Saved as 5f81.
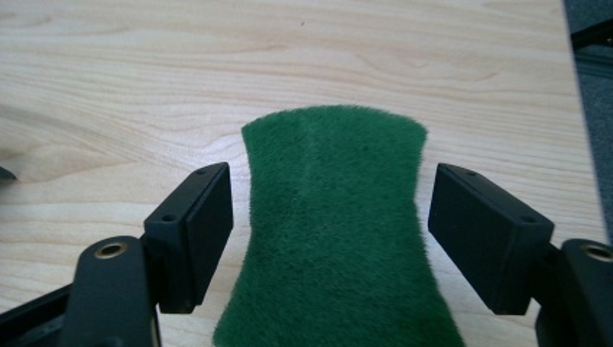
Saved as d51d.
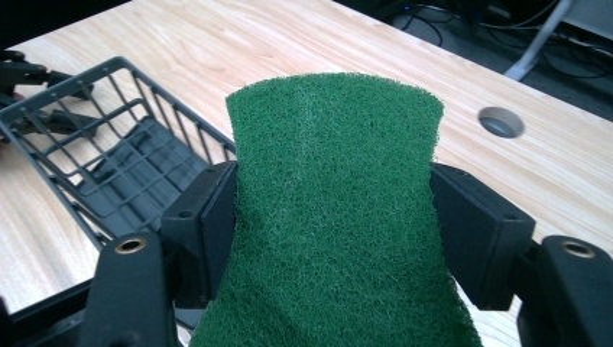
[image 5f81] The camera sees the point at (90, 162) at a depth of 6.5 inches.
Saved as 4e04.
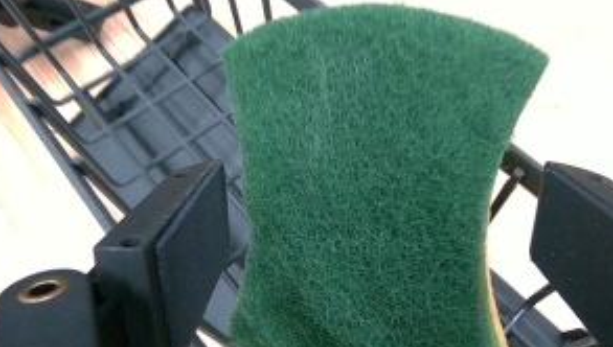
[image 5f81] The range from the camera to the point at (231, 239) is 5.5 inches.
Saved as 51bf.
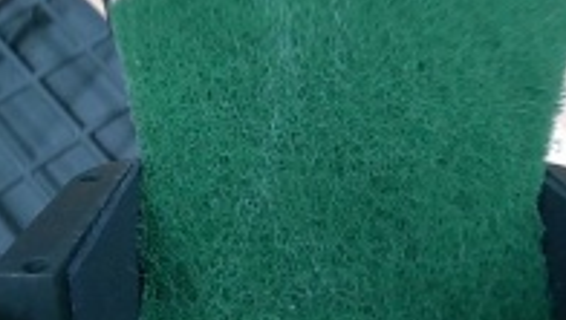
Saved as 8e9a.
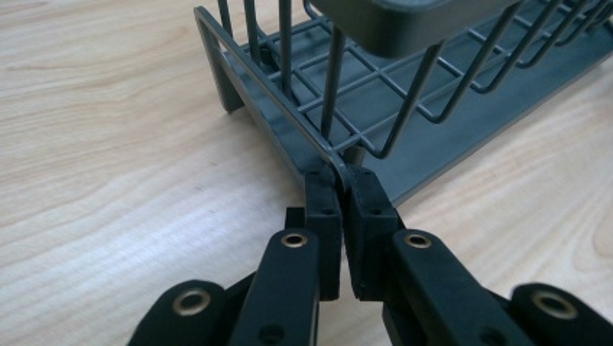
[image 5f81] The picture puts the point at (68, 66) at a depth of 7.9 inches.
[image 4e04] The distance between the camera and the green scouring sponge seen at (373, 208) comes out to 4.0 inches.
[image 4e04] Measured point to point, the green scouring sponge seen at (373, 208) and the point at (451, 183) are 0.7 inches apart.
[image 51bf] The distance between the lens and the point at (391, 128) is 3.5 inches.
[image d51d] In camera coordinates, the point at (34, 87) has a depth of 14.7 inches.
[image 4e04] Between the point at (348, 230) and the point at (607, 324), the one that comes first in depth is the point at (607, 324).
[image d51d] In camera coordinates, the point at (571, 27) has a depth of 65.4 inches.
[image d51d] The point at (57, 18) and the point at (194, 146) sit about 21.0 inches from each other.
